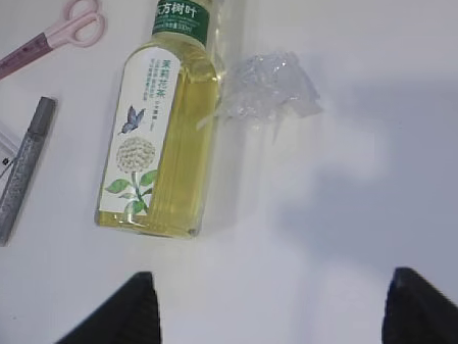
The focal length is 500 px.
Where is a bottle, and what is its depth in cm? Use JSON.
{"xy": [159, 127], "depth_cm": 33.5}
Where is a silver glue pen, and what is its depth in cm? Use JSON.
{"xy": [21, 167], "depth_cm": 42.3}
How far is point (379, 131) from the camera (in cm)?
35.6
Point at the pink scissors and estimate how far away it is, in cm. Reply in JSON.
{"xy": [47, 35], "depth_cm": 45.2}
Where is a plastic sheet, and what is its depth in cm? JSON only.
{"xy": [266, 86], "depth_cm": 34.5}
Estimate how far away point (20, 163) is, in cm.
42.3
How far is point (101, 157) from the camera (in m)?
0.417
